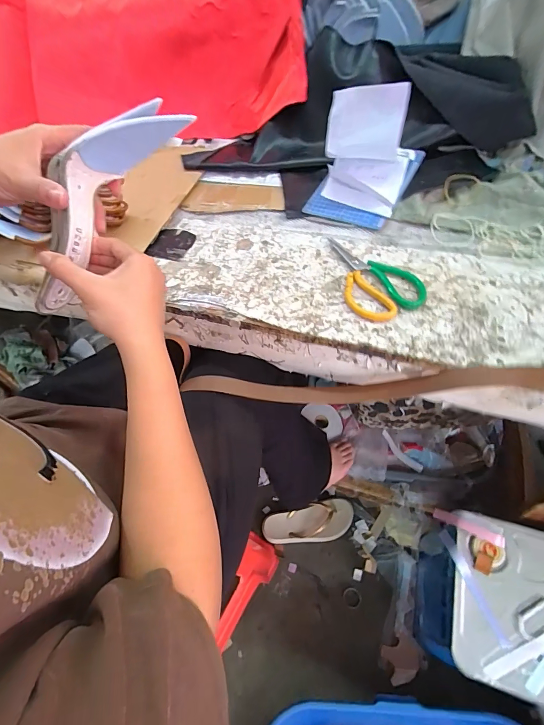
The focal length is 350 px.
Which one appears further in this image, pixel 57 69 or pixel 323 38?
pixel 57 69

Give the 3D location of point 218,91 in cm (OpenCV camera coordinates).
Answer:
(-12.0, -60.6, 77.3)

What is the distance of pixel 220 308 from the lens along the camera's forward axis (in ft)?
1.64

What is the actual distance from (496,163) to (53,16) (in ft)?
3.36

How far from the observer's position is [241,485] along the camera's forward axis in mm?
475

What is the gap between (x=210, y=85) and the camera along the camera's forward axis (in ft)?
2.53

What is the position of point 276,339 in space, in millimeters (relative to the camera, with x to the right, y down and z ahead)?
(6, -33, 506)

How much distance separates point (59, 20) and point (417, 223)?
94.7 centimetres

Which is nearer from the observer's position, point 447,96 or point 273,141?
point 447,96

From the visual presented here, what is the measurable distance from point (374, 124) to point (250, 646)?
1132 millimetres

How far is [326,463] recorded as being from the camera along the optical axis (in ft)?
2.96

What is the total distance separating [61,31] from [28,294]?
0.66 m

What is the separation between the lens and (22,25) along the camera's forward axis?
87.2 centimetres

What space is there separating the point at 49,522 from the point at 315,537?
859mm

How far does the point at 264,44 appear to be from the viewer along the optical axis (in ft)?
2.40

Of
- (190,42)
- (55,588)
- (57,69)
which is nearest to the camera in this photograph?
(55,588)

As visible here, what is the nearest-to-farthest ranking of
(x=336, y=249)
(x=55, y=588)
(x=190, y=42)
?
(x=55, y=588) → (x=336, y=249) → (x=190, y=42)

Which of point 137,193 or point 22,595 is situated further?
point 137,193

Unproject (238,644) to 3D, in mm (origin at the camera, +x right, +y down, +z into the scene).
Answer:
(-81, 689, 845)

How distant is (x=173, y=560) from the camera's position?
0.26 meters

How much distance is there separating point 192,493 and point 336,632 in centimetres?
80.7

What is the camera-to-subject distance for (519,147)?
2.027 feet

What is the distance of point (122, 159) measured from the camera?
0.34 metres
